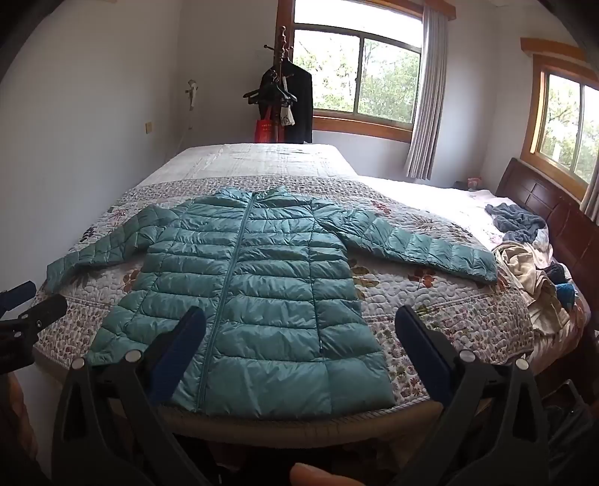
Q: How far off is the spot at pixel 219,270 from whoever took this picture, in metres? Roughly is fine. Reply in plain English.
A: The range from the camera to the spot at pixel 219,270 is 0.39 m.
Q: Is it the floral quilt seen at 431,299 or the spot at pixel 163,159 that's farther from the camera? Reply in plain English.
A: Ranking the floral quilt seen at 431,299 and the spot at pixel 163,159 by depth, the farther comes out as the spot at pixel 163,159.
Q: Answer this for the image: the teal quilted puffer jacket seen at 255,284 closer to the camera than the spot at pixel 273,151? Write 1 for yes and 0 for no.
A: 1
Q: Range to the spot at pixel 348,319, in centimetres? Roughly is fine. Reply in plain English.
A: The range from the camera to the spot at pixel 348,319 is 33 cm.
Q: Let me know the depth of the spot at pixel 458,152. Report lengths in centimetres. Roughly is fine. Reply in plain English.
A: From the lens, the spot at pixel 458,152 is about 210 cm away.
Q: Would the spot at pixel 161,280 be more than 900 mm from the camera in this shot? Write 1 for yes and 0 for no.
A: 0
